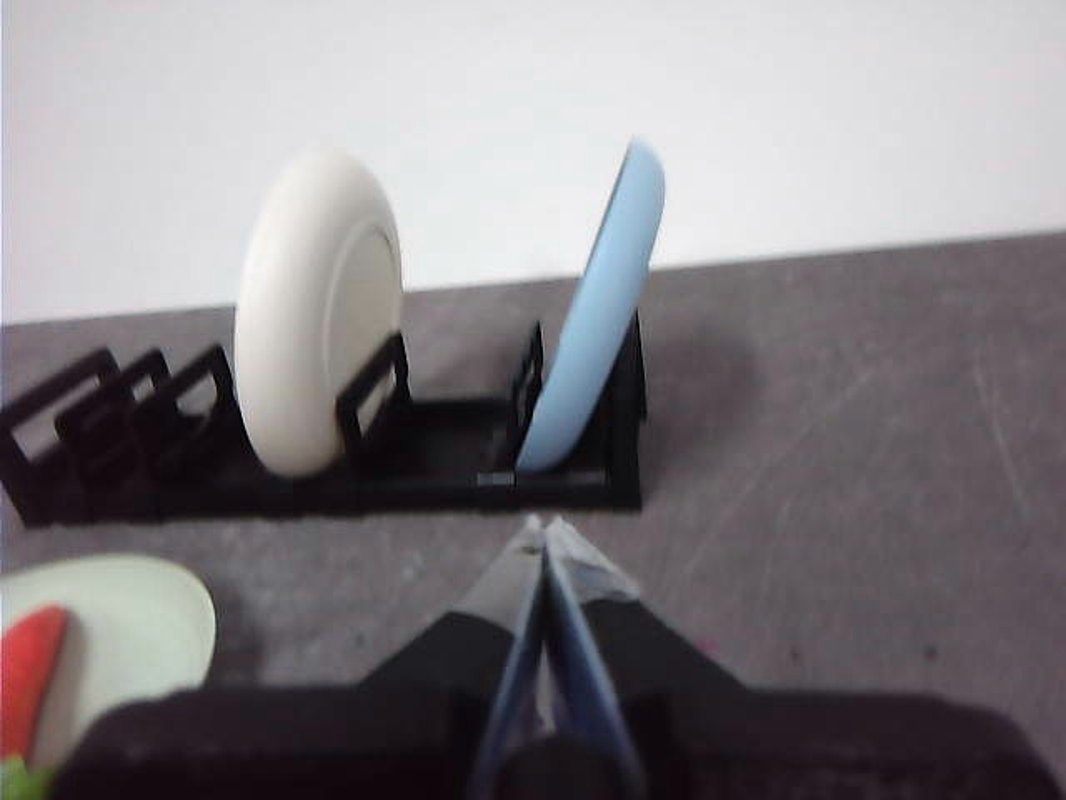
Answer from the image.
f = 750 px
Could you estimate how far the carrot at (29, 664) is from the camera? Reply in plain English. The distance between the lens and the carrot at (29, 664) is 34.5 cm.
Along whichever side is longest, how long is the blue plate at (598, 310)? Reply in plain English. The maximum extent of the blue plate at (598, 310) is roughly 17.0 cm.
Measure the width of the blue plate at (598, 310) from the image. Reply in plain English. The width across the blue plate at (598, 310) works out to 3.0 cm.
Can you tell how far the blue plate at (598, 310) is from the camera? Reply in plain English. The camera's distance to the blue plate at (598, 310) comes out to 33.9 cm.
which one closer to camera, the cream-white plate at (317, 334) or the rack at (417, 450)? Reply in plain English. Comparing the cream-white plate at (317, 334) and the rack at (417, 450), the smaller distance from the camera belongs to the cream-white plate.
